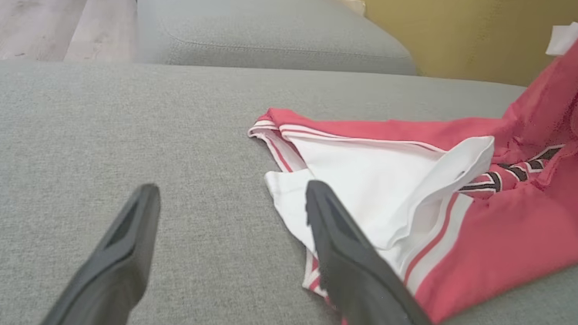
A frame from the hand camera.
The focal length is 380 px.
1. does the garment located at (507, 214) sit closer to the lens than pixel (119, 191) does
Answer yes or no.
no
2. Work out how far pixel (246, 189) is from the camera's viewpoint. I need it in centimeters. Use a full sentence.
Relative to the camera, pixel (246, 189) sits at a depth of 26.8 centimeters.
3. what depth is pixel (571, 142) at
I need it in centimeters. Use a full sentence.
Pixel (571, 142) lies at roughly 34.1 centimeters from the camera.
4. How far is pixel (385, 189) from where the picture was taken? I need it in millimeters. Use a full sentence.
The distance between the lens and pixel (385, 189) is 276 millimeters.
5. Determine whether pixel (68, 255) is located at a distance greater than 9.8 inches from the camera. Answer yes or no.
no
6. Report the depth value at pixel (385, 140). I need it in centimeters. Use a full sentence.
From where the picture was taken, pixel (385, 140) is about 32.1 centimeters away.
